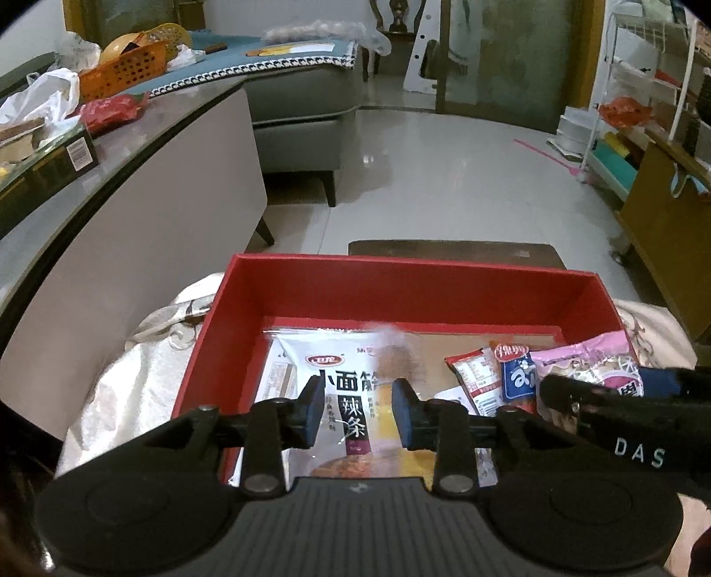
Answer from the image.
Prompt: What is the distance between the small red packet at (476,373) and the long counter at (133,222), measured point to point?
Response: They're about 348 mm apart.

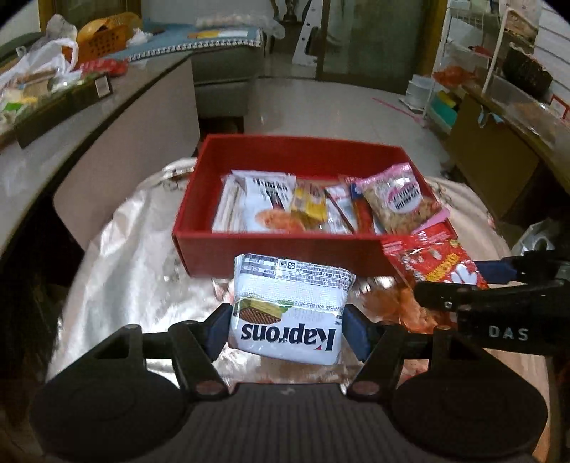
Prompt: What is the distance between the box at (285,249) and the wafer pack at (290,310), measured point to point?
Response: They're about 101 mm apart.

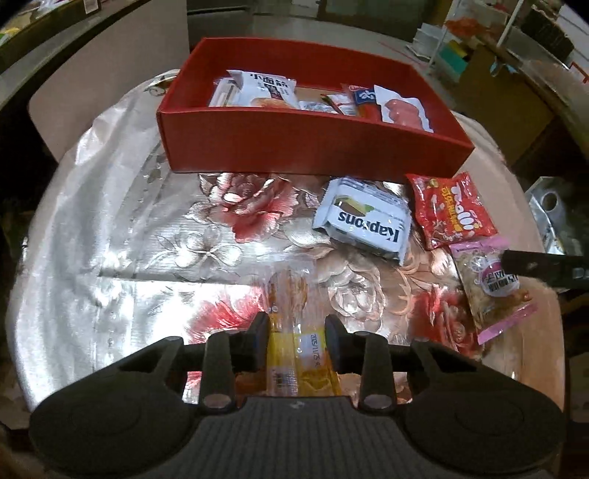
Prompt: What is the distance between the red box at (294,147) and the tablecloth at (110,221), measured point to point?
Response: They're about 170 mm apart.

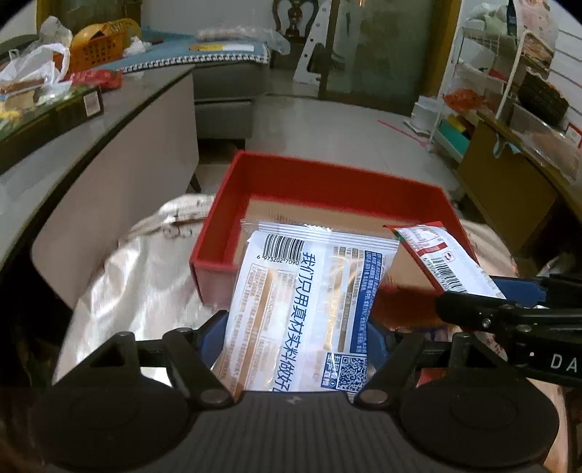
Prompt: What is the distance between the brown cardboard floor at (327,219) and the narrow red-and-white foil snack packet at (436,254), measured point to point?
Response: They're about 207 mm apart.

